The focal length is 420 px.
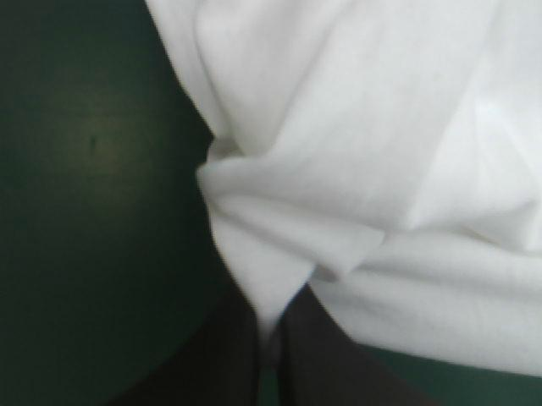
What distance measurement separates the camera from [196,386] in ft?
0.205

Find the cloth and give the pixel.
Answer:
[356, 169]

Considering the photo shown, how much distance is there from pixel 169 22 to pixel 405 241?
3.64 inches

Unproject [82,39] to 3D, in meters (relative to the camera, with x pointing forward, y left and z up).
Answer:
(0.122, 0.053, 0.041)

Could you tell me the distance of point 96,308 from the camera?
5.87 inches

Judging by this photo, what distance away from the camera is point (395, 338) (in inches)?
5.27

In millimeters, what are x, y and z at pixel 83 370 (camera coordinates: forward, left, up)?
(156, 68, -69)

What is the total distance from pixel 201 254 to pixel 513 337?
10.4 centimetres

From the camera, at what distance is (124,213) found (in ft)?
0.452

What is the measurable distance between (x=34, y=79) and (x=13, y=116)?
0.047 feet

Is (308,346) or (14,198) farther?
(14,198)

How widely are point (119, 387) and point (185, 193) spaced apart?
0.266 ft

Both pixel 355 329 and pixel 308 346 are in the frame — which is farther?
pixel 355 329

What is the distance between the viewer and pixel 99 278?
0.478 ft

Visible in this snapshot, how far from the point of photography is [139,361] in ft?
0.506

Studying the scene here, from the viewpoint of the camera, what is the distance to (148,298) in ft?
0.482

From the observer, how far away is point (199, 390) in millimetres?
62
